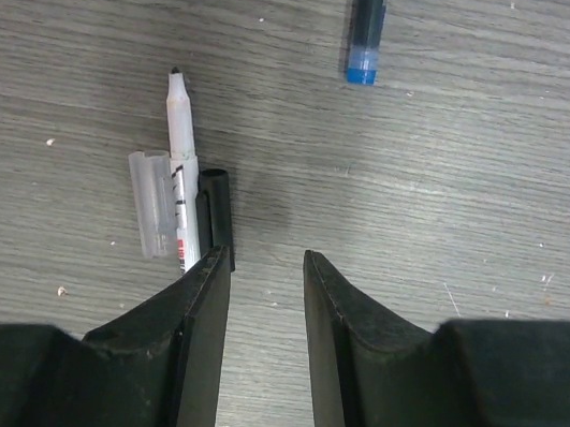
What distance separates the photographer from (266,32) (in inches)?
5.52

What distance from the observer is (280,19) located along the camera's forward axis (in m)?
0.139

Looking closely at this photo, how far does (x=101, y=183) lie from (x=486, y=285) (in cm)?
16.6

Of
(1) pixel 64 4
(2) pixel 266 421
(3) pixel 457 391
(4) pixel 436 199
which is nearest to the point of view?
(3) pixel 457 391

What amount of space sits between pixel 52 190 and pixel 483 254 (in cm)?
17.6

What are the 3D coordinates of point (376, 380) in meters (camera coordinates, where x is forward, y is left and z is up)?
(0.053, -0.011, -0.021)

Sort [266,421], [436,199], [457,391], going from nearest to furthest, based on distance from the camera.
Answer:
[457,391] < [436,199] < [266,421]

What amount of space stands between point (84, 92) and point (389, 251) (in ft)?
0.432

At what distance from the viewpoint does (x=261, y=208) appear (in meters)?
0.165

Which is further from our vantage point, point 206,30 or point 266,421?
point 266,421

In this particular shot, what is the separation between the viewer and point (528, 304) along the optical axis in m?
0.189

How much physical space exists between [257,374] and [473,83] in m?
0.155

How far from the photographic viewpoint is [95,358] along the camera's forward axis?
42mm

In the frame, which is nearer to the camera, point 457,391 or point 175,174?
point 457,391

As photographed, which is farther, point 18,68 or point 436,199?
point 436,199

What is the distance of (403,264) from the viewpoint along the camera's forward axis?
178 millimetres

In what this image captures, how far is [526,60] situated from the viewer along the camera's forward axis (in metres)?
0.148

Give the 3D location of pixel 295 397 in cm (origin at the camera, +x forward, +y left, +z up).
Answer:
(20.5, -0.5, -9.0)

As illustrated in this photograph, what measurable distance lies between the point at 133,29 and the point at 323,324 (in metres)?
0.113

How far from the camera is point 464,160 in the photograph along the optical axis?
161 mm

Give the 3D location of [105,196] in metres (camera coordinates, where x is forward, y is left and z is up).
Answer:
(0.160, 0.069, 0.006)

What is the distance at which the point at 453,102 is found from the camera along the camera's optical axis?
0.501 feet

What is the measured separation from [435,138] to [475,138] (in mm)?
15
